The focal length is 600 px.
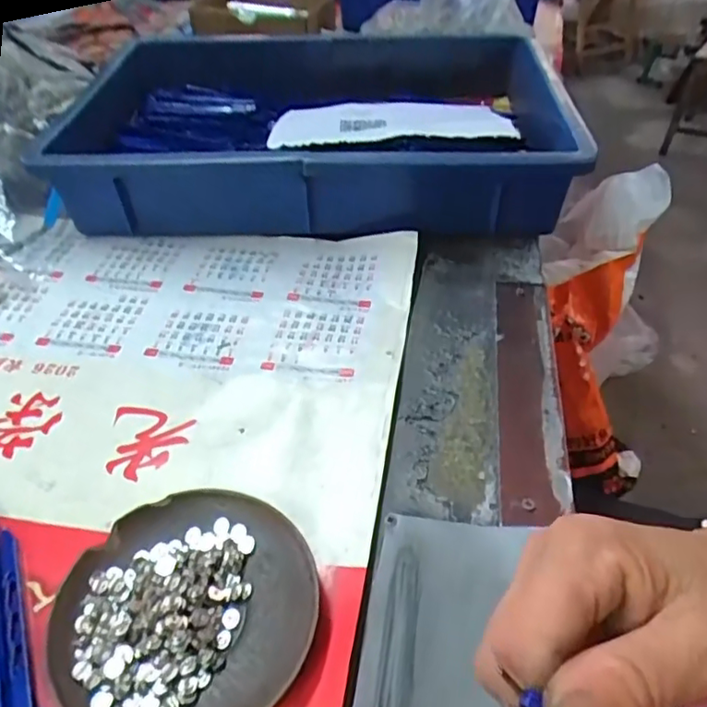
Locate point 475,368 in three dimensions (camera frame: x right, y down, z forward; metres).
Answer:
(0.079, 0.010, 0.387)

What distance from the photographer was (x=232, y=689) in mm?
249

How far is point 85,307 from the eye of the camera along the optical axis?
44.0 centimetres

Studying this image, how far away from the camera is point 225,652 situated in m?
0.263

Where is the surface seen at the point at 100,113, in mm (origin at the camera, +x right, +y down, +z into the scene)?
(-222, -210, 524)

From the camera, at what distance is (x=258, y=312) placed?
1.410ft

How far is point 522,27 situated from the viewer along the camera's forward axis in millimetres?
674

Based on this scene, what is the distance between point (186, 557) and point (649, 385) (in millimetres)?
1204

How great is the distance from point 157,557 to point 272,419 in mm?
103

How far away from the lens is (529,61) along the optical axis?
585 millimetres

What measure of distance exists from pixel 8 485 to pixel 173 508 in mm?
102

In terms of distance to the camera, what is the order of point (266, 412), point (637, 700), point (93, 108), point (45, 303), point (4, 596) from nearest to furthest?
point (637, 700) < point (4, 596) < point (266, 412) < point (45, 303) < point (93, 108)

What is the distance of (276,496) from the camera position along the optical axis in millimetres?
323

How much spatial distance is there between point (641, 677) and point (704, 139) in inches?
92.44

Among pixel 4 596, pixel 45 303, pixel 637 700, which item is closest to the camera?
pixel 637 700

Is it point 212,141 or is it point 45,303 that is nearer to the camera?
point 45,303

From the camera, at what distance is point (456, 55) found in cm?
63.3

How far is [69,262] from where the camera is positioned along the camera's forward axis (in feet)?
1.576

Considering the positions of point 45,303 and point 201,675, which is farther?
point 45,303

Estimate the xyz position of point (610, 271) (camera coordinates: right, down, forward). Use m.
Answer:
(0.328, -0.104, 0.764)

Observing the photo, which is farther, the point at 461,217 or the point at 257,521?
the point at 461,217

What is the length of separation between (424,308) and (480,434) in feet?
0.378

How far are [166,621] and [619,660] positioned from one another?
0.184 metres
